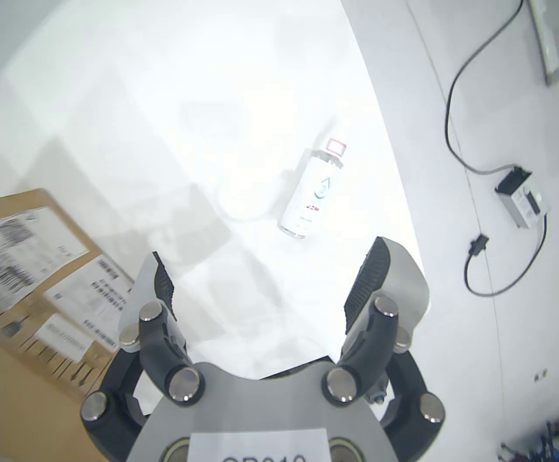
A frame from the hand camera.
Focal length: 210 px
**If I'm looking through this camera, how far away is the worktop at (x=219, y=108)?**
about 23.1 cm

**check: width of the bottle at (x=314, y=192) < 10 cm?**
yes

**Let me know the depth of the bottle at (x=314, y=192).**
about 23.0 cm

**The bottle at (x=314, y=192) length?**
about 11.3 cm

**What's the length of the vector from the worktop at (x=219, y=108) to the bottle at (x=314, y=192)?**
about 14.0 cm

